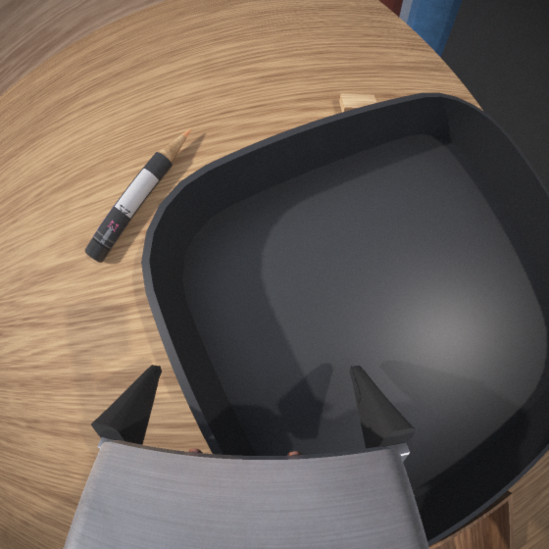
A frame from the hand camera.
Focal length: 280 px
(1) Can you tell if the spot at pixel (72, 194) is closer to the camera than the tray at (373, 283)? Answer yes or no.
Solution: no
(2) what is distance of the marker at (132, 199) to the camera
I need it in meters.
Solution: The camera is 0.182 meters from the marker at (132, 199).
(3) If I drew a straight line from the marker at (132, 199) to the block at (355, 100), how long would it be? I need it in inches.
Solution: approx 7.7 inches
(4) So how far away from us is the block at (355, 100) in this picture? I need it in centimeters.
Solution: Depth: 19.5 centimeters.
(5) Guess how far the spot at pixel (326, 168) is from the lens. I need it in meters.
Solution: The camera is 0.188 meters from the spot at pixel (326, 168).
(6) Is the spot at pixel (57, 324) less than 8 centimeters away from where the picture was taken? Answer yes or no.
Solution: no
